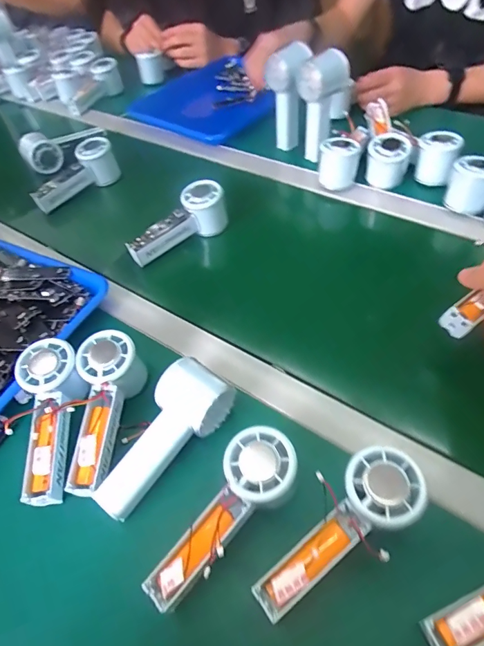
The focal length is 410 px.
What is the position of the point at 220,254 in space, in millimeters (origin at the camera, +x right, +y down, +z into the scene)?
(-44, -141, 854)

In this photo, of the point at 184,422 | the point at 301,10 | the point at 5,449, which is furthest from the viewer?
the point at 301,10

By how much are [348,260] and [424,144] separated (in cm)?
34.0

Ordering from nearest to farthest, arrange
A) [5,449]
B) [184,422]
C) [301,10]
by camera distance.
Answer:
1. [184,422]
2. [5,449]
3. [301,10]

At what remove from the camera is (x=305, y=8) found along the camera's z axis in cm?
112.3

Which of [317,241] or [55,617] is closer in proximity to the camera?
[55,617]

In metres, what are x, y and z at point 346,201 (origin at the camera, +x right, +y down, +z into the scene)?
(0.162, -0.187, 0.639)

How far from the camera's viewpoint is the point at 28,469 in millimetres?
365

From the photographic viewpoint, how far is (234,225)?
2.638 ft

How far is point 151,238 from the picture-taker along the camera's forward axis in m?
0.557

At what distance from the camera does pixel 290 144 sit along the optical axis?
722 mm

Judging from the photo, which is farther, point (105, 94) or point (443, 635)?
point (105, 94)

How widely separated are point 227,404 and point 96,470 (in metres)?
0.130

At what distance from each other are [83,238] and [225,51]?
615mm

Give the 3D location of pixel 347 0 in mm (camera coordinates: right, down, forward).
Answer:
(235, -718, 921)

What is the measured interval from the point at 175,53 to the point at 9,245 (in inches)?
27.78

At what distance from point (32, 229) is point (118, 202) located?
6.25 inches

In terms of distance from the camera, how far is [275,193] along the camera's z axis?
0.751 m

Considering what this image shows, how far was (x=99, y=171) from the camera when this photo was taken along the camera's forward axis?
2.260ft

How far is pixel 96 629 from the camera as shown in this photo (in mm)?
465

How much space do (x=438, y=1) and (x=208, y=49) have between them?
19.98 inches

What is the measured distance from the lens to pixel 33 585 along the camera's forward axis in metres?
0.449

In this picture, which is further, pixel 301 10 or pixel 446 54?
pixel 301 10
